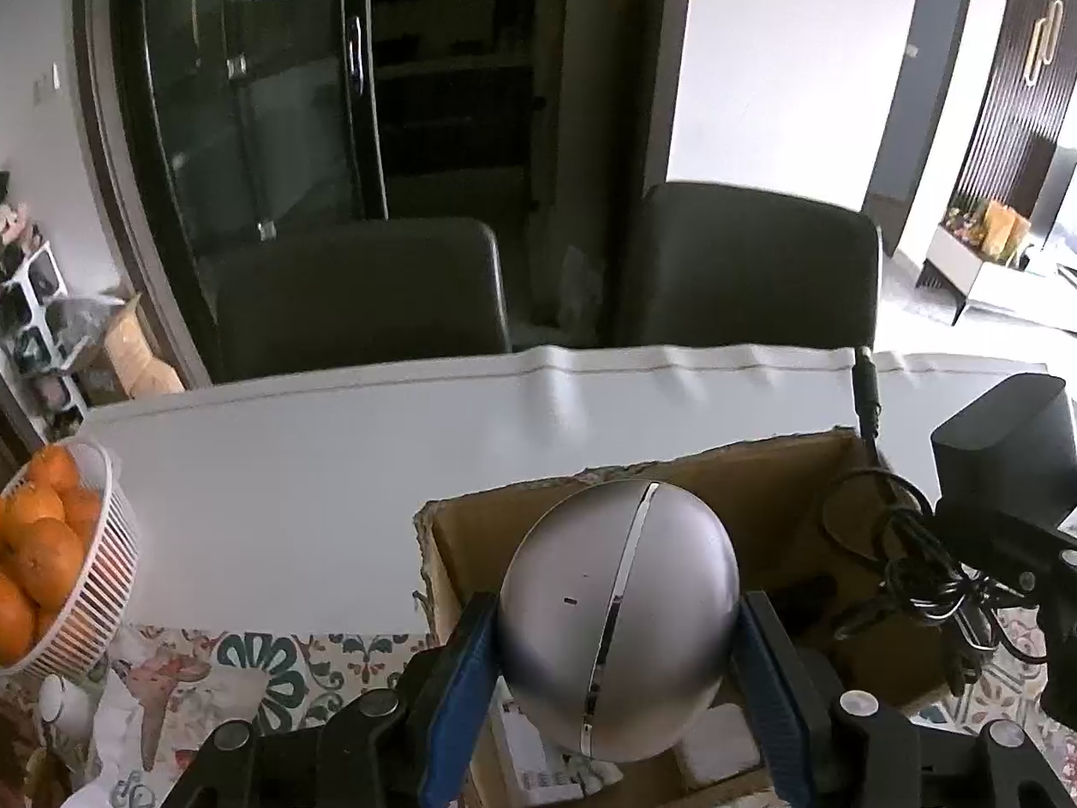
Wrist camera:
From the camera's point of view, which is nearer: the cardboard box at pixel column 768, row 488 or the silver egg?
Between the cardboard box at pixel column 768, row 488 and the silver egg, the one more in the foreground is the silver egg.

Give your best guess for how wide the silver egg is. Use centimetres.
The breadth of the silver egg is about 4.9 cm.

